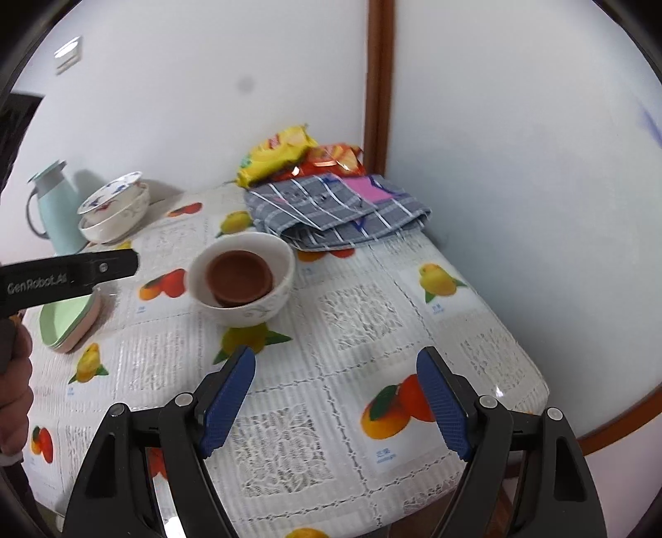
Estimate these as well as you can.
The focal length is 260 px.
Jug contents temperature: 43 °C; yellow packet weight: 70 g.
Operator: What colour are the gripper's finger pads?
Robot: The finger pads are blue.
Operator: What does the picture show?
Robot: A gripper reaches towards a table with a fruit-patterned cover, holding bowls, a jug, a folded cloth and some shiny packets.
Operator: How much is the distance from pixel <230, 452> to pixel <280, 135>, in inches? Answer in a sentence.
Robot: Going straight from pixel <230, 452> to pixel <280, 135> covers 21.8 in.
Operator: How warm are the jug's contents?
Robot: 43 °C
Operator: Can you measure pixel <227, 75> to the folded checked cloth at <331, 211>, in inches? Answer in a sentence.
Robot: The real-world distance between pixel <227, 75> and the folded checked cloth at <331, 211> is approximately 17.4 in.
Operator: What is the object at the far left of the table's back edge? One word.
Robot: Jug
